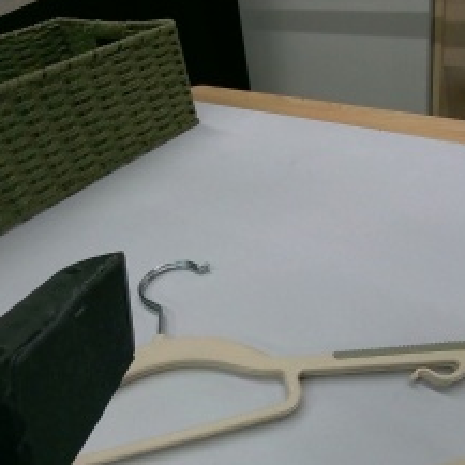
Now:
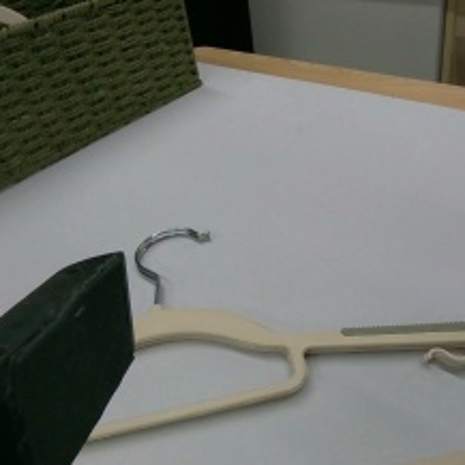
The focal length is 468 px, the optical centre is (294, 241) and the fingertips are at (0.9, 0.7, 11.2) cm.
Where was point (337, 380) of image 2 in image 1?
[330, 400]
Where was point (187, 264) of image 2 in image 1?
[188, 295]
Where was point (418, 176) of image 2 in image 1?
[406, 206]
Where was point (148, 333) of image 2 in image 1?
[152, 361]
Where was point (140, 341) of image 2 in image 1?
[143, 366]
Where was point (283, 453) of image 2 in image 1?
out of view
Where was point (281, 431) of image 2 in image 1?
[278, 450]
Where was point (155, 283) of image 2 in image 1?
[157, 313]
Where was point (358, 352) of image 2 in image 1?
[350, 374]
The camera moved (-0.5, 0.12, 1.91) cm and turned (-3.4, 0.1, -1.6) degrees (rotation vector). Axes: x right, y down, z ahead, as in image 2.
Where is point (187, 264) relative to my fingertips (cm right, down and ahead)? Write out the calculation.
In image 1: (188, 295)
Lens distortion: small
Corrected for the turn = (188, 295) rotated by (3.4, -0.1, 1.6) degrees = (187, 264)
Disparity in x = 187 - 187 = 0 px, too small to triangulate
Depth ~ 31.1 cm
Right of the camera = (x - centre x) * depth / focal length = (187 - 294) * 31.1 / 468 = -7.1 cm
Down from the camera = (y - centre y) * depth / focal length = (264 - 241) * 31.1 / 468 = 1.5 cm
Offset = (right, down, depth) - fingertips = (-7.1, 1.5, 31.1) - (0.9, 0.7, 11.2) = (-8.0, 0.8, 19.9) cm
Between the fingers? no
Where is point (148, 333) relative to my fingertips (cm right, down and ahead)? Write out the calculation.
In image 1: (152, 361)
Lens distortion: small
Corrected for the turn = (152, 361) rotated by (3.4, -0.1, 1.6) degrees = (150, 328)
Disparity in y = 328 - 333 = -5 px, too small to triangulate
Depth ~ 26.1 cm
Right of the camera = (x - centre x) * depth / focal length = (148 - 294) * 26.1 / 468 = -8.1 cm
Down from the camera = (y - centre y) * depth / focal length = (333 - 241) * 26.1 / 468 = 5.1 cm
Offset = (right, down, depth) - fingertips = (-8.1, 5.1, 26.1) - (0.9, 0.7, 11.2) = (-9.0, 4.4, 14.9) cm
Between the fingers? no
